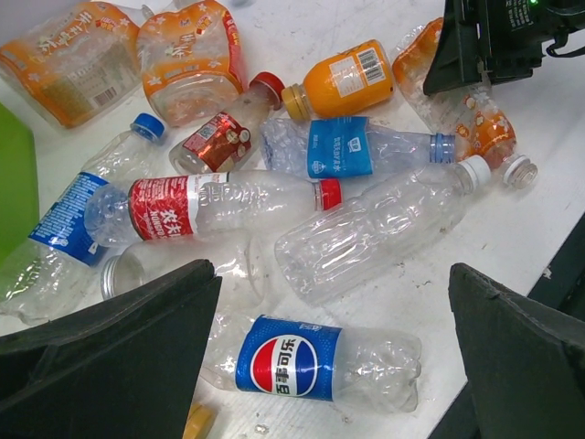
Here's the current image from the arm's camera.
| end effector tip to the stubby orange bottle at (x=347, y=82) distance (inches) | 12.0 |
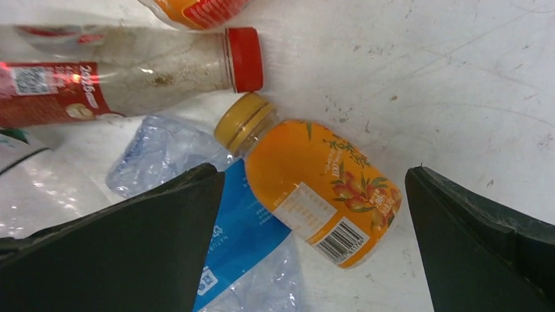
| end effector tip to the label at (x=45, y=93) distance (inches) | 5.4 |
